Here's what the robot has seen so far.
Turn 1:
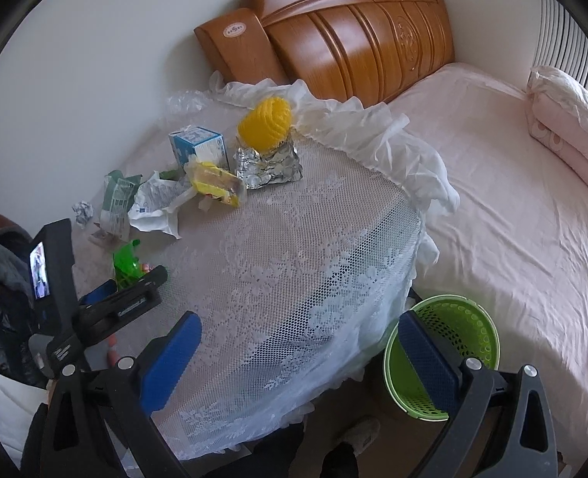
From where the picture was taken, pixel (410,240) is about 23.6 cm away.
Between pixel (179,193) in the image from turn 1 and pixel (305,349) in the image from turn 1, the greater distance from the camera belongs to pixel (179,193) in the image from turn 1.
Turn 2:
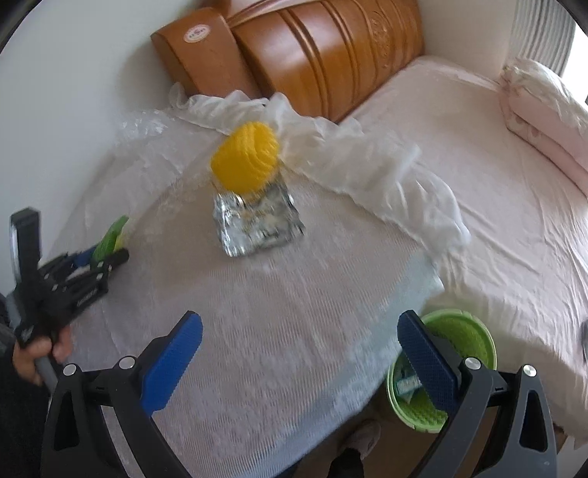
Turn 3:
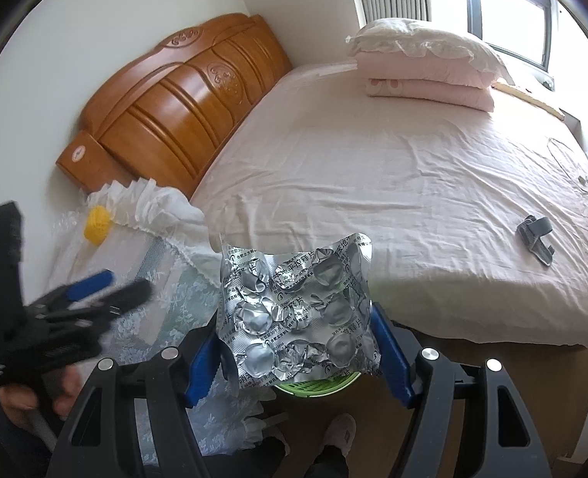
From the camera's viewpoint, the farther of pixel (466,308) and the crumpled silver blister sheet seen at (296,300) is pixel (466,308).
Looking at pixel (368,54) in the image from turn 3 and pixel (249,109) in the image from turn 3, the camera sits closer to pixel (368,54) in the image from turn 3.
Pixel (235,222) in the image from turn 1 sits 25.8 cm from the camera.
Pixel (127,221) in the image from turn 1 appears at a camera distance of 29.7 cm.
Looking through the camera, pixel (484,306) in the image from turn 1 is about 39.4 cm away.
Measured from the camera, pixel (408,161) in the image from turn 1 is 23.0 cm away.
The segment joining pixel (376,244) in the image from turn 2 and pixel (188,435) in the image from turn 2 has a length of 25.5 cm.
